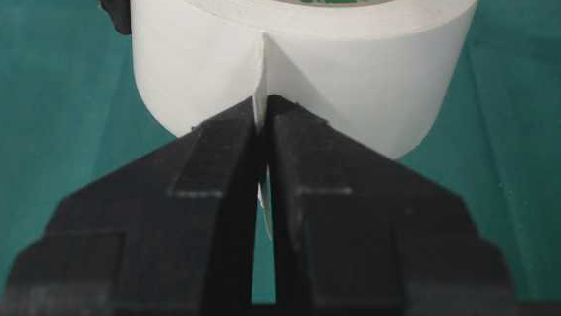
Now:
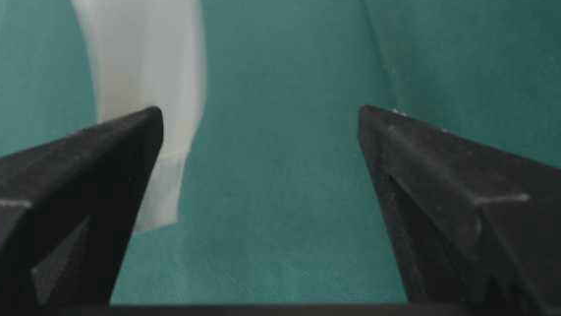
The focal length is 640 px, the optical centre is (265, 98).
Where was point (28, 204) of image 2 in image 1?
on the gripper
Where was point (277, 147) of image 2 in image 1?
hidden
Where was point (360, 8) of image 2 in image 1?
[476, 113]
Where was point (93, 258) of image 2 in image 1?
on the gripper
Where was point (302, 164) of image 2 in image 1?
hidden
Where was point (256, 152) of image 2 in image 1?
hidden
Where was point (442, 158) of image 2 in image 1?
on the gripper
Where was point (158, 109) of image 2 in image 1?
on the gripper
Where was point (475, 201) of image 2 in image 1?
on the gripper
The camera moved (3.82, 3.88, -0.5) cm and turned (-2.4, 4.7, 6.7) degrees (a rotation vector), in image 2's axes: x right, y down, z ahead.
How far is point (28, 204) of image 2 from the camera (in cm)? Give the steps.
Match in image 1: it moves with the camera, so can't triangulate
Depth by eye ≈ 8.8 cm
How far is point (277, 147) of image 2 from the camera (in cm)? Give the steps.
Match in image 1: hidden, so can't triangulate
Depth by eye ≈ 35.3 cm
